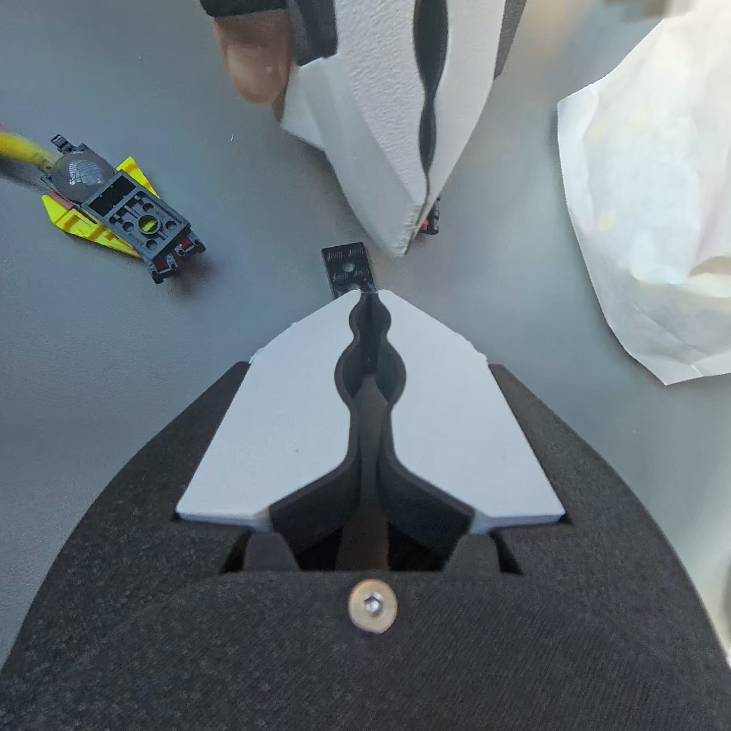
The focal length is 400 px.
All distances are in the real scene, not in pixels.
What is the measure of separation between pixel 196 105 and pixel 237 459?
13.5cm

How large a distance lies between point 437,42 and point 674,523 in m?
0.196

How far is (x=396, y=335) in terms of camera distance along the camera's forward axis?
0.104 metres

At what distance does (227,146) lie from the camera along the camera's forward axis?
0.140 metres

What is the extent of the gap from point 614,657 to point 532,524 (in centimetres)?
1.9

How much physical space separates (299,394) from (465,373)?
0.038 m

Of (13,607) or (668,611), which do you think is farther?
(13,607)

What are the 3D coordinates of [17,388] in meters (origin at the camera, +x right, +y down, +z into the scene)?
(-0.104, 0.006, 0.122)

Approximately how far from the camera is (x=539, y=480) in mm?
71

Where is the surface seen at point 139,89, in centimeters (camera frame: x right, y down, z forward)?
(-8.0, -9.8, 13.4)

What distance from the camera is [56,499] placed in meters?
0.122

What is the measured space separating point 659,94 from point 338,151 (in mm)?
119

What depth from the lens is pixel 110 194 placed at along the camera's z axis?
0.374 feet

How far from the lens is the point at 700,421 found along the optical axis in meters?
0.175

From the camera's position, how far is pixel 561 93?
6.85 inches

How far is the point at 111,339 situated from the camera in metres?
0.128

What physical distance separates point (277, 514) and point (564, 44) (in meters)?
0.237

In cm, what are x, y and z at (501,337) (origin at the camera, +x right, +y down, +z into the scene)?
(5.4, -1.2, 15.8)

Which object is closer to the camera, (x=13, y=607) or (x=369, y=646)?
(x=369, y=646)

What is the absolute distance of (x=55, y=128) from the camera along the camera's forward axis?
0.128 m

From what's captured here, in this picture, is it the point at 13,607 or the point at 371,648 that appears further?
the point at 13,607
